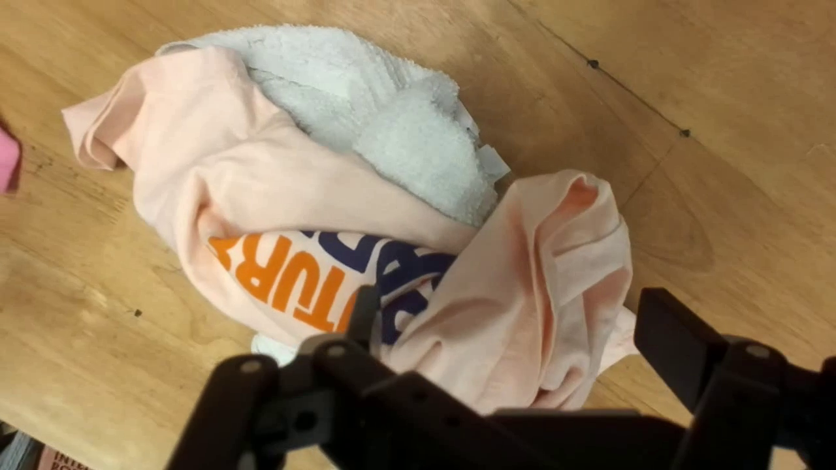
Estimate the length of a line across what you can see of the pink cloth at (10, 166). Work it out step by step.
Actual size ≈ 3.7 cm
Edges: (10, 136), (10, 190)
Size in pixels = 190 - 136 = 54 px
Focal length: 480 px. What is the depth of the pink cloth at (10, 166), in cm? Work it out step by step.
Depth = focal length × actual size / size in pixels = 480 × 3.7 / 54 = 32.9 cm
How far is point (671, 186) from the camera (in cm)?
29.0
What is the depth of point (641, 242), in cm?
30.2
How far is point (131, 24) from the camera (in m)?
0.28
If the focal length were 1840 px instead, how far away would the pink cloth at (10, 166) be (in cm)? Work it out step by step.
Depth = focal length × actual size / size in pixels = 1840 × 3.7 / 54 = 126.1 cm
